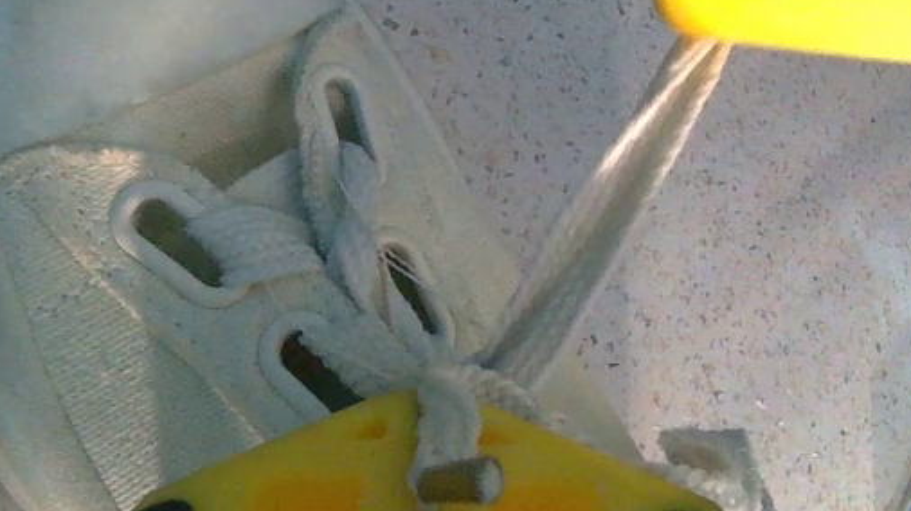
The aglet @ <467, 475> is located 31 mm from the end effector's fingertips.
